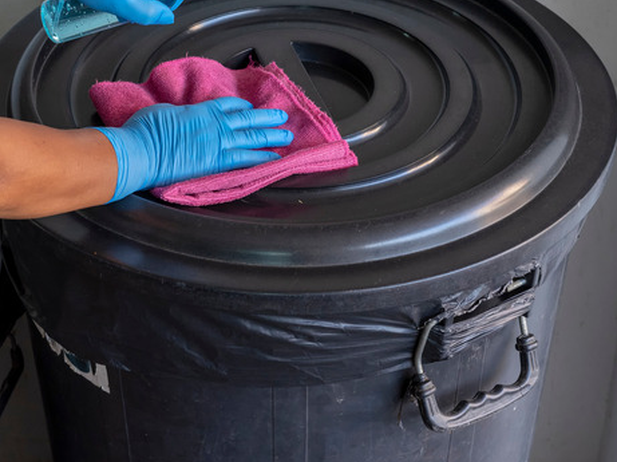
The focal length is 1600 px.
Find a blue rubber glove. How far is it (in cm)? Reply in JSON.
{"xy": [193, 141], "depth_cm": 148.8}
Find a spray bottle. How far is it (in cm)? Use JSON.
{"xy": [95, 20], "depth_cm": 165.7}
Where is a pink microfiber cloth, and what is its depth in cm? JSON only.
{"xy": [256, 93], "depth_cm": 158.6}
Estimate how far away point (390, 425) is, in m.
1.521
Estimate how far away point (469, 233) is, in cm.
143.2
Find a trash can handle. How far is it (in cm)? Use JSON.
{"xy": [479, 398], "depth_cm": 151.8}
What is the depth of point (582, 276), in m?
2.058
